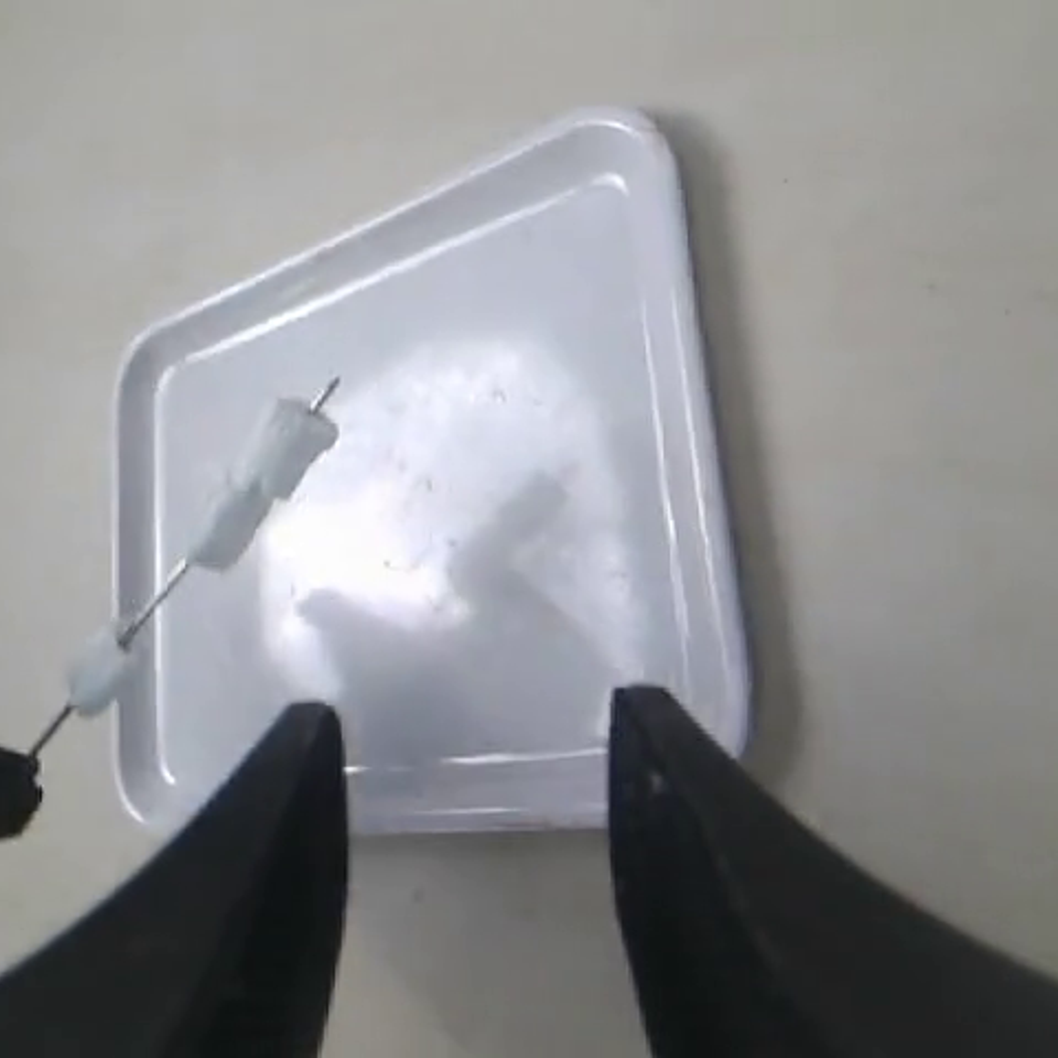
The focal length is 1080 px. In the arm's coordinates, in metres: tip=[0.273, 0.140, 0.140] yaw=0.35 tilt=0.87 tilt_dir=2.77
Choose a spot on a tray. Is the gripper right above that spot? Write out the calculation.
Tray: at (492, 554)
Going straight down, the gripper lands at: (942, 738)
Offset right in the picture ≈ -0.126 m
Offset up in the picture ≈ 0.047 m
Picture right, in the arm's axes = (cos(yaw), sin(yaw)) = (cos(0.35), sin(0.35)) = (0.939, 0.343)
Picture up, in the arm's axes = (-sin(yaw), cos(yaw)) = (-0.343, 0.939)
Move = offset right * picture right + offset up * picture up = -0.126 * (0.939, 0.343) + 0.047 * (-0.343, 0.939) = (-0.134, 0.001) m
Target = tip + move = (0.273, 0.140) + (-0.134, 0.001) = (0.139, 0.141) m
Distance to move = sqrt((-0.134)^2 + 0.001^2) = 0.134 m
Lined up (within 0.02 m)? 0.134 >= 0.02, so no
